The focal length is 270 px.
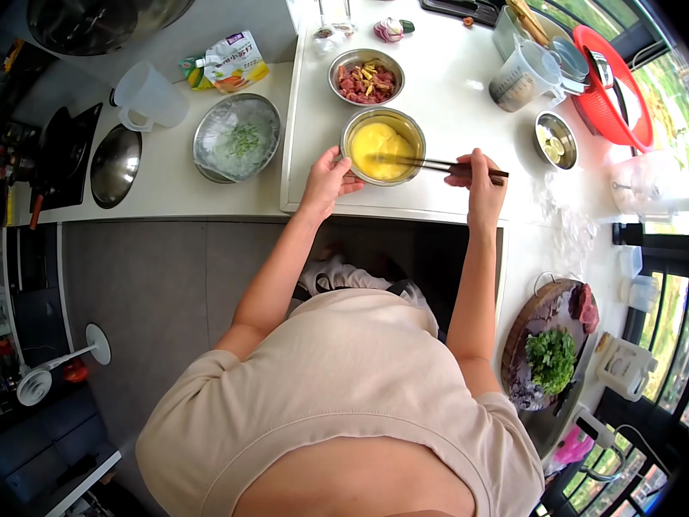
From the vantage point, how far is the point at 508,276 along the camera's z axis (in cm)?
48.4

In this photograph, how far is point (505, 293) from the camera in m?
0.483

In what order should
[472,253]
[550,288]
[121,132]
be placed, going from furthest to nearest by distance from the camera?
[121,132]
[550,288]
[472,253]

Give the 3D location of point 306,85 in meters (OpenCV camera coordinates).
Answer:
(-0.075, -0.357, 0.460)

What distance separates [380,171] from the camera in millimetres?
443

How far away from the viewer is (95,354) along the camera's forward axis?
1.325m

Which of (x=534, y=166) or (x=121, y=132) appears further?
(x=121, y=132)

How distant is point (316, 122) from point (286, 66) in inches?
10.83

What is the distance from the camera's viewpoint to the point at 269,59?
55.2 centimetres

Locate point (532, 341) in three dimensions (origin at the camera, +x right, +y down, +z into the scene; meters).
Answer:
(0.414, 0.181, 0.450)

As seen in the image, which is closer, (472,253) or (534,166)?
(472,253)

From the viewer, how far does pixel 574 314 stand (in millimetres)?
442

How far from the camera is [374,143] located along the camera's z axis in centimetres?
45.3

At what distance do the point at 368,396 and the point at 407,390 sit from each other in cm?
3.8

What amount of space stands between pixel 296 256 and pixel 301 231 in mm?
38

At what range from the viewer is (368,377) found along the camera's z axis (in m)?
0.206

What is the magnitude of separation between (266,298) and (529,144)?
0.637 metres

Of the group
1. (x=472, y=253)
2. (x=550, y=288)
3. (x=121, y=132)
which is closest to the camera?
(x=472, y=253)

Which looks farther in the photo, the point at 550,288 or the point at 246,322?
the point at 550,288

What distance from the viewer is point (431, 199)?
47.9 cm

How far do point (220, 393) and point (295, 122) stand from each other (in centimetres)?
47.8

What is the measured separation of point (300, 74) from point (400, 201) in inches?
13.60

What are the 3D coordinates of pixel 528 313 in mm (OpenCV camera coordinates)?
(400, 118, 463)
